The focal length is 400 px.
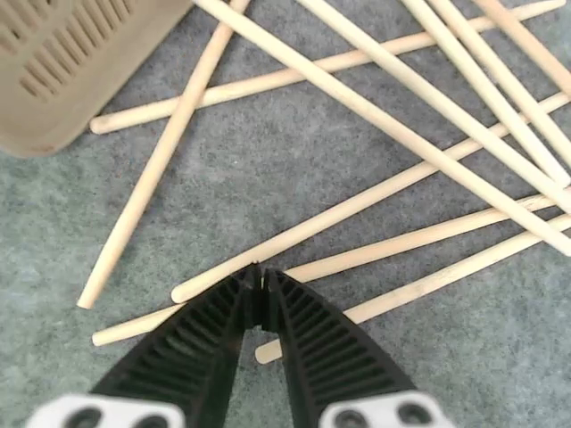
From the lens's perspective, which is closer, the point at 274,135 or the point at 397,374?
the point at 397,374

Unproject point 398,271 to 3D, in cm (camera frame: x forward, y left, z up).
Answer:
(14.9, -4.3, -2.3)

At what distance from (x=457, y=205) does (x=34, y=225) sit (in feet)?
0.495

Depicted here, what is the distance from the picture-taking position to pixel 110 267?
13.5cm

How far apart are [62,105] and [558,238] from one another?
0.182 m

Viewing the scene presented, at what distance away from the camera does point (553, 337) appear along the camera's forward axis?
15.2 cm

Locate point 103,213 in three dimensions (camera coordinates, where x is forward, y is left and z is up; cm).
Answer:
(13.9, 6.1, -0.1)

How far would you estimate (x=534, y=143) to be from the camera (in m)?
0.155

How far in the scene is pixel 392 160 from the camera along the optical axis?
0.506ft

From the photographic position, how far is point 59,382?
0.130 m

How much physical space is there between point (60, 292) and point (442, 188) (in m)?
0.140

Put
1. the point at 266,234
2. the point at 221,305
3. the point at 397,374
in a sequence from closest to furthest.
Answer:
1. the point at 397,374
2. the point at 221,305
3. the point at 266,234

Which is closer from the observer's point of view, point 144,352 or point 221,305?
point 144,352

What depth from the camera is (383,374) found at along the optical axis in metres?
0.084

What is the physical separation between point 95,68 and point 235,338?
9.8cm

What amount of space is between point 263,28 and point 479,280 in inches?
4.94

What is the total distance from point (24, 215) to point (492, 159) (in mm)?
172

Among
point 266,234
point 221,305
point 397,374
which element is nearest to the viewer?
point 397,374

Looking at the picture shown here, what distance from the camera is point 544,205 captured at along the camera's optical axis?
0.155 metres

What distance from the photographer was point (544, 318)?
0.153 meters

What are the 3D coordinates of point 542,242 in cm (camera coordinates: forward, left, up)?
(15.7, -10.1, -1.2)

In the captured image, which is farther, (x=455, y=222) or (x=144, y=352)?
(x=455, y=222)

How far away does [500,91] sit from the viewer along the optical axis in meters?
0.163
